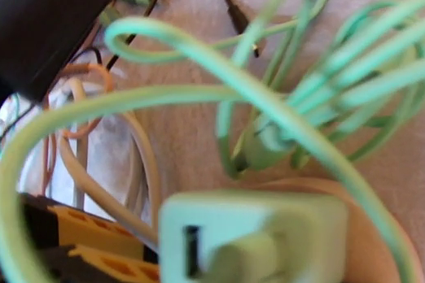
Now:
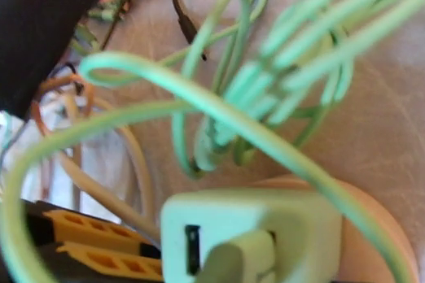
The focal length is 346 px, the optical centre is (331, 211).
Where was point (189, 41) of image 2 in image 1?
[239, 31]
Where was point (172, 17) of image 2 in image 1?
[218, 6]
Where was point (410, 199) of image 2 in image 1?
out of view
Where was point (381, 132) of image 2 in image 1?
out of view
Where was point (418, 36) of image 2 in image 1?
out of view
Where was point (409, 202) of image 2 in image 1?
out of view
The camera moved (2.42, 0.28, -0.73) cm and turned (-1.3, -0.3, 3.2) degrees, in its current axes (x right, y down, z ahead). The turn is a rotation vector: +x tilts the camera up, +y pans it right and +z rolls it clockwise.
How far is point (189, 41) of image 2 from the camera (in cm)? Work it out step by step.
Same point in image 1: (239, 31)
Lens distortion: too large to triangulate
Depth ≈ 13.8 cm
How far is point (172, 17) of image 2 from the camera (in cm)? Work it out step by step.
Same point in image 1: (218, 6)
Lens distortion: too large to triangulate
Depth ≈ 14.2 cm
